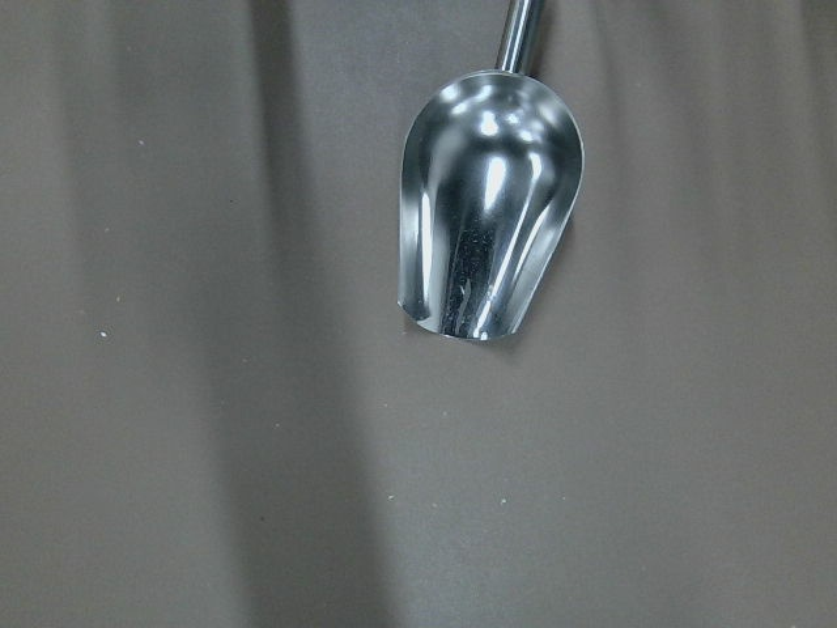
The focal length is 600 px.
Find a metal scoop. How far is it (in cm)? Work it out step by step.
Pixel: (492, 151)
Opposite edges: (403, 162), (581, 175)
Apparent size = √((581 - 403)² + (175 - 162)²) = 178 px
Real size ≈ 9.5 cm
Distance from the camera = focal length × real size / apparent size = 600 × 9.5 / 178 = 32.0 cm
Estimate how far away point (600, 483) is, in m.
0.355
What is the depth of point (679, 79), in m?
0.350
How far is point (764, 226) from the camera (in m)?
0.350
